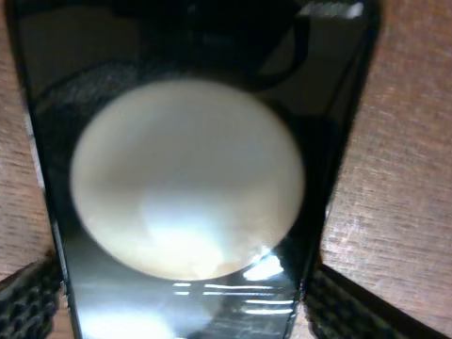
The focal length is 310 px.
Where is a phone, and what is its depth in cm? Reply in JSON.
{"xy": [286, 48], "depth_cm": 6.6}
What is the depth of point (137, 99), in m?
0.07
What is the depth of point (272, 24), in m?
0.06
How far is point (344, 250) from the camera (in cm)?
9.4
